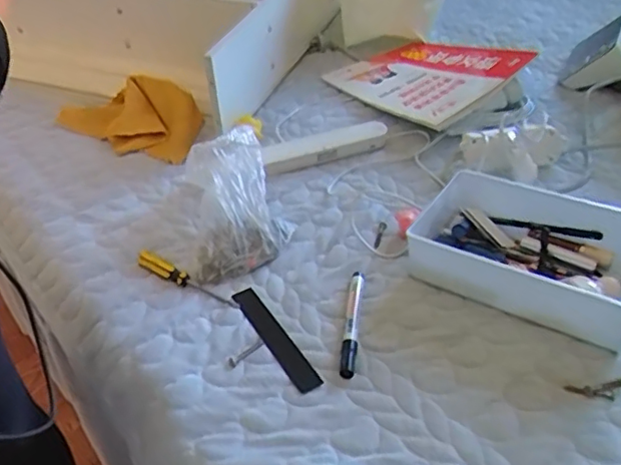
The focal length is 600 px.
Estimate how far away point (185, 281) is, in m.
0.648
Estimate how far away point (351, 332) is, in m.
0.584
